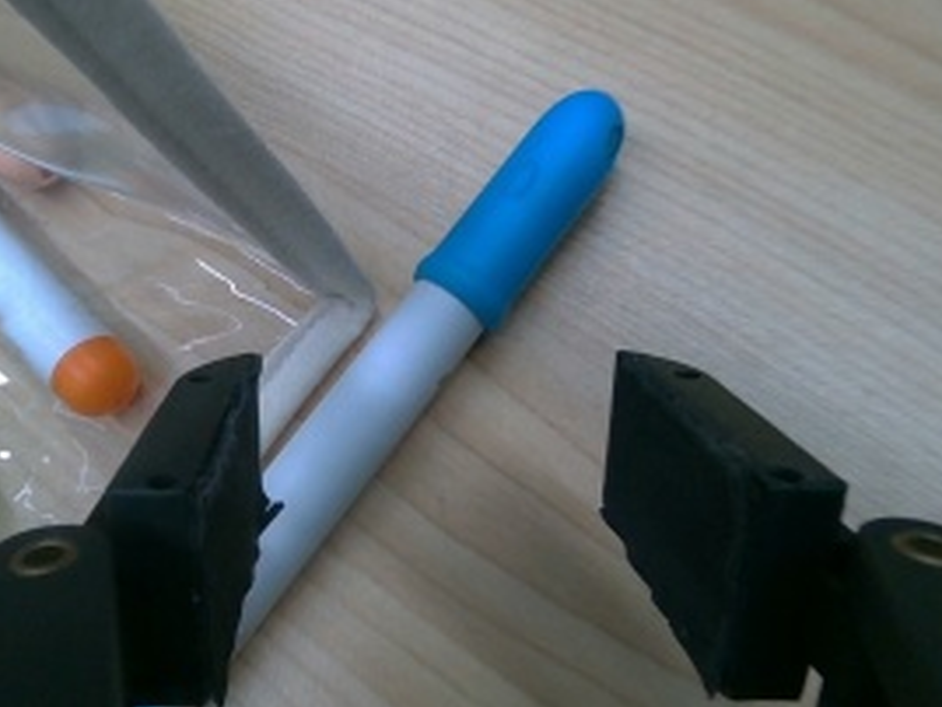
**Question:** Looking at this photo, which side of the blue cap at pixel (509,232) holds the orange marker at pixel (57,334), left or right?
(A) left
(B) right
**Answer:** A

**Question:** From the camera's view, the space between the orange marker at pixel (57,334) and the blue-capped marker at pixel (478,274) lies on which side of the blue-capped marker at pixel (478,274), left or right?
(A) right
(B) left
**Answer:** B

